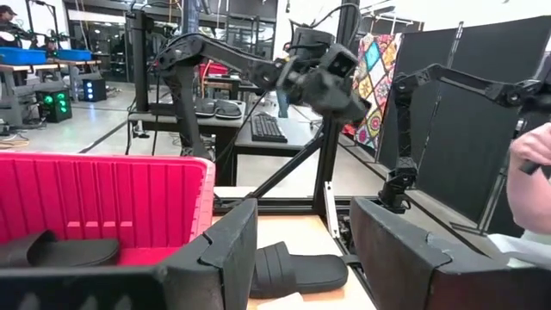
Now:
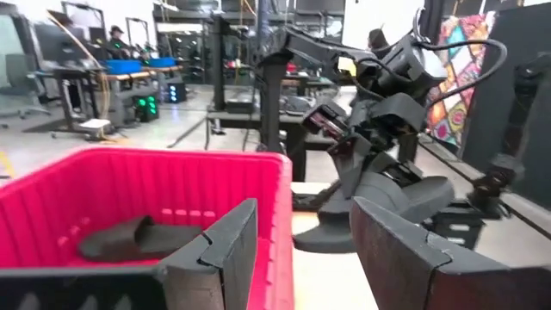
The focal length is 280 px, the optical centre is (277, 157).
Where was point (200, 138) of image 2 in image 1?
[121, 141]
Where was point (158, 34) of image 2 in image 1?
[70, 22]
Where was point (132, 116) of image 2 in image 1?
[35, 115]
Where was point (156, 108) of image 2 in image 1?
[67, 107]
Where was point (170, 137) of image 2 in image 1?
[86, 139]
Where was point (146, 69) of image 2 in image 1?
[55, 61]
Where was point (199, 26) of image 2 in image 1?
[121, 18]
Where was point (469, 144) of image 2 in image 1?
[383, 147]
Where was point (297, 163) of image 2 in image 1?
[226, 167]
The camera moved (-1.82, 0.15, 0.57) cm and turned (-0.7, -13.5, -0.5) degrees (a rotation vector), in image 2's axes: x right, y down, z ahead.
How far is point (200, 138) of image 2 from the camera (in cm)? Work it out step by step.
Match in image 1: (121, 141)
Lens distortion: small
Corrected for the turn = (121, 141) rotated by (0.7, 13.5, 0.5) degrees = (199, 138)
Disparity in x = 199 - 200 = -1 px, too small to triangulate
Estimated depth ≈ 393.1 cm
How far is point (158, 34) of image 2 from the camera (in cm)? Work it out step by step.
Match in image 1: (70, 22)
Lens distortion: small
Corrected for the turn = (70, 22) rotated by (0.7, 13.5, 0.5) degrees = (158, 34)
Disparity in x = 158 - 158 = 0 px, too small to triangulate
Estimated depth ≈ 566.6 cm
